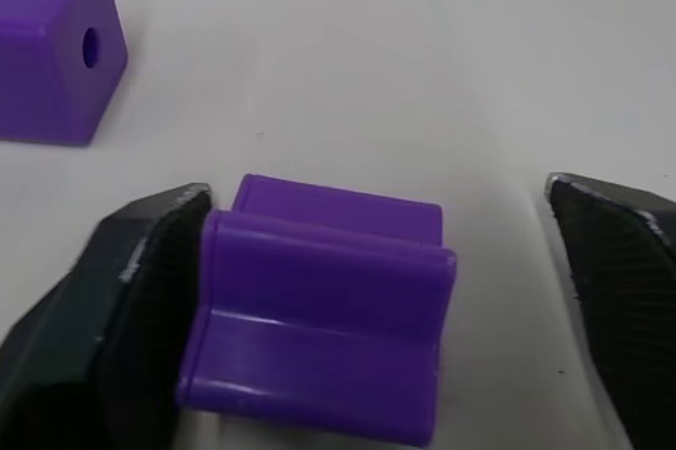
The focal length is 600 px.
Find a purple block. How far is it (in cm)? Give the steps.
Location: (324, 302)
Opposite edges: (199, 288), (442, 329)
Span in pixels = √((442 - 199)² + (329 - 288)²) = 246 px
Actual span ≈ 3.1 cm
Depth = focal length × actual span / span in pixels = 600 × 3.1 / 246 = 7.6 cm
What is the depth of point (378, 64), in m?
0.130
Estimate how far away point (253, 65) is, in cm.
12.8
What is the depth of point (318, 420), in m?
0.068
